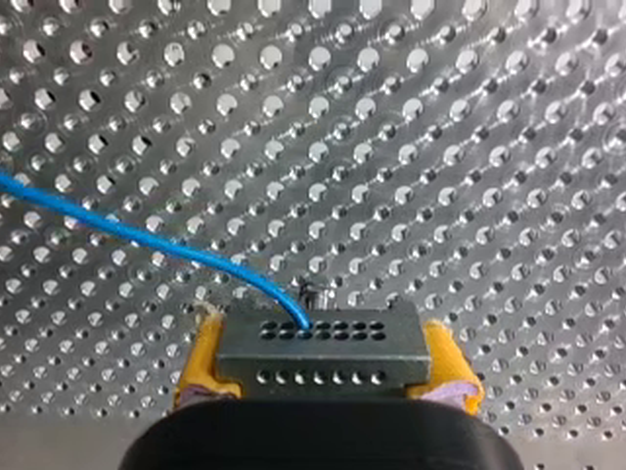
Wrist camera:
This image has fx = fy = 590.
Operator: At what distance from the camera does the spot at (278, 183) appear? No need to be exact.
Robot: 0.28m
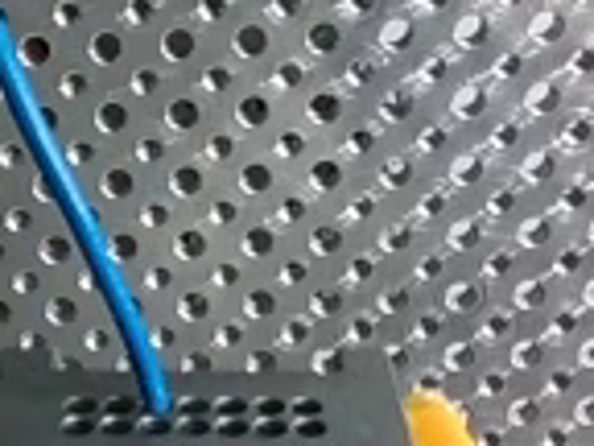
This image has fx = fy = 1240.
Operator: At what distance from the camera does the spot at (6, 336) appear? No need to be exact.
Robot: 0.37m
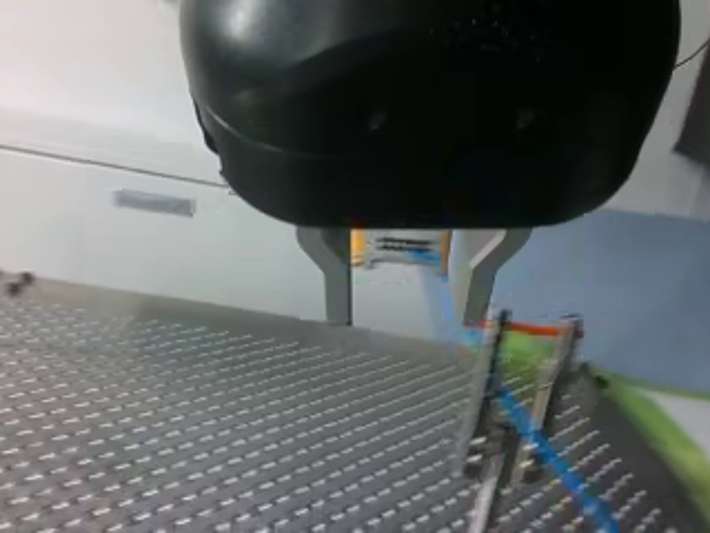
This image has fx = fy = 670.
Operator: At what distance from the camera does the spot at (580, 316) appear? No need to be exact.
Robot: 0.83m
